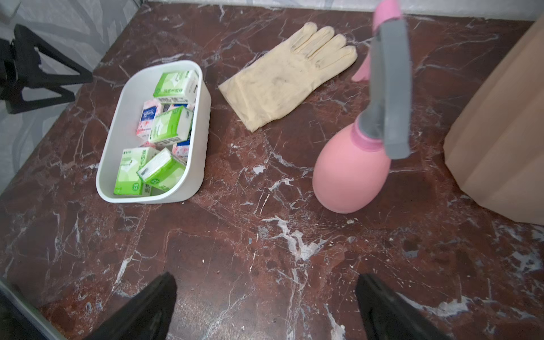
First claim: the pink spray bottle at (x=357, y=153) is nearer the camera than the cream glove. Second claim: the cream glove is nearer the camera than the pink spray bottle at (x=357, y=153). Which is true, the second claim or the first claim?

The first claim

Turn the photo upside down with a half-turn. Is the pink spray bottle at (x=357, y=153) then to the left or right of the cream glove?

Left

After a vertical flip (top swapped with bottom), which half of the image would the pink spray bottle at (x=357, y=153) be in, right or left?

Right

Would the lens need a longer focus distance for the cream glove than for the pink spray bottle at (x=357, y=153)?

Yes

